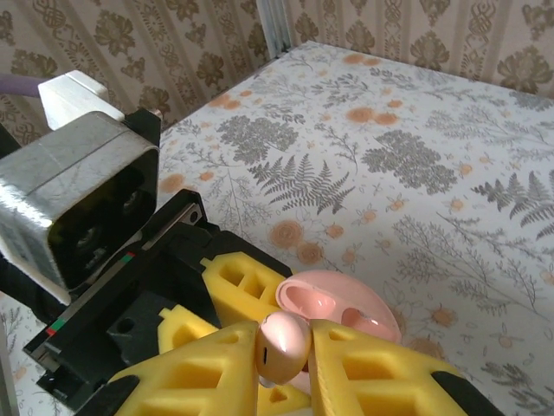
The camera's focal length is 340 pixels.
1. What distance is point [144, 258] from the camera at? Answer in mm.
141
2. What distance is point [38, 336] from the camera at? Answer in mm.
122
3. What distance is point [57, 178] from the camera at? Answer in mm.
84
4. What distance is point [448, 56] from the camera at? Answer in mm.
525
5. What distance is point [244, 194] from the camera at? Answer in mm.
461
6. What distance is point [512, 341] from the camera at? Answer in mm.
273
